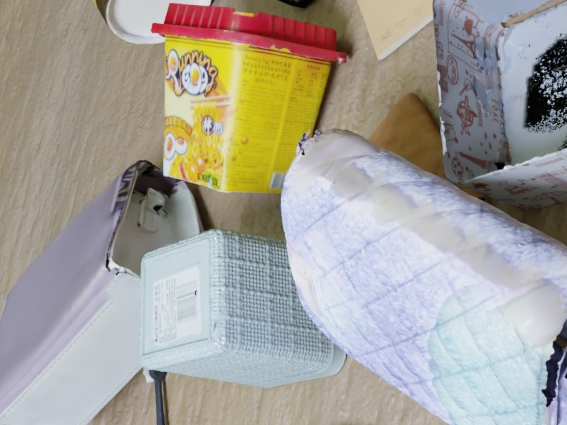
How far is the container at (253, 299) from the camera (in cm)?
61.0
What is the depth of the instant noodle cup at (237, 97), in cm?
66.4
